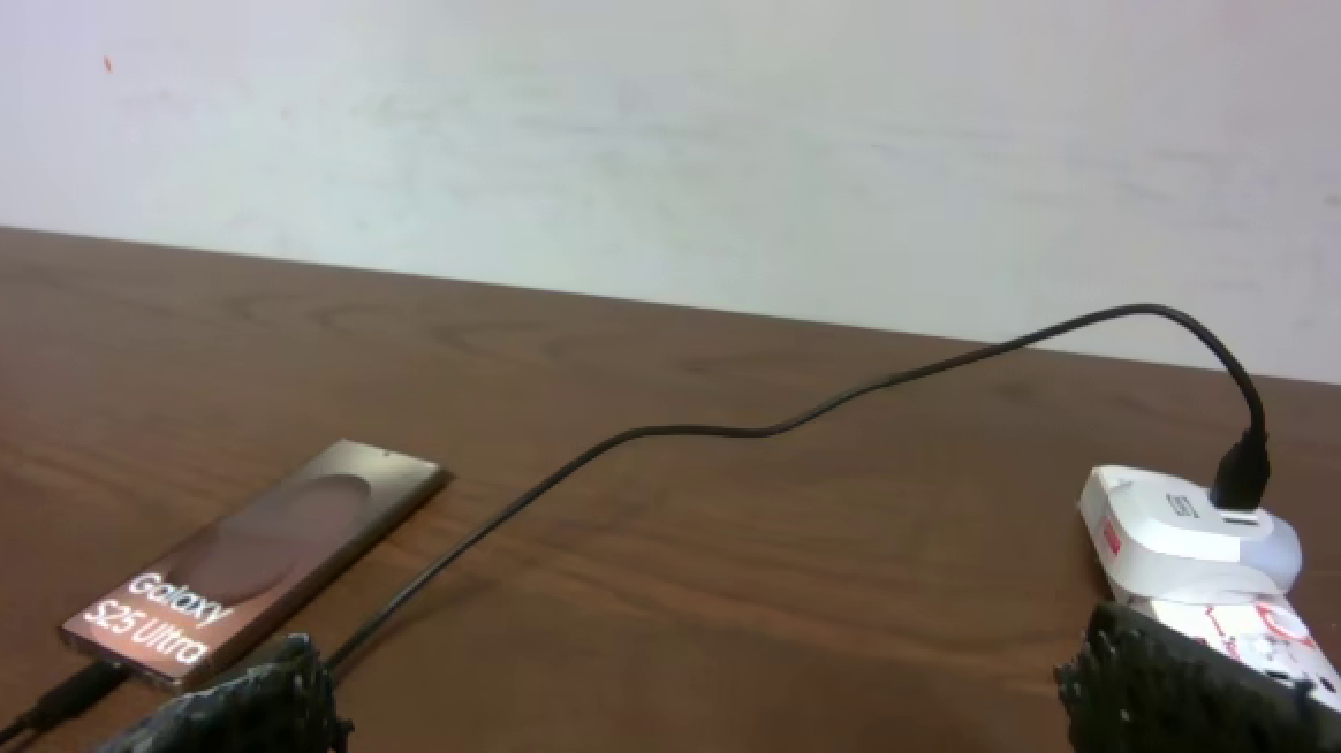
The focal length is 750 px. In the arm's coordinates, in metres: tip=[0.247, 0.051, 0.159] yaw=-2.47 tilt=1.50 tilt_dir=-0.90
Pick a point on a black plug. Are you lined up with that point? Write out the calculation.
Black plug: at (1245, 470)
Going straight down, the gripper lands: below the image
Offset right in the image ≈ 0.234 m
Offset up in the image ≈ 0.191 m
Image right, in the arm's axes = (cos(yaw), sin(yaw)) = (cos(-2.47), sin(-2.47)) = (-0.783, -0.622)
Image up, in the arm's axes = (-sin(yaw), cos(yaw)) = (0.622, -0.783)
Move = offset right * image right + offset up * image up = 0.234 * (-0.783, -0.622) + 0.191 * (0.622, -0.783) = (-0.064, -0.295) m
New position = tip + move = (0.247, 0.051) + (-0.064, -0.295) = (0.183, -0.244) m
Length of the move = sqrt((-0.064)^2 + (-0.295)^2) = 0.302 m
Lined up (within 0.02 m)? 0.302 >= 0.02, so no
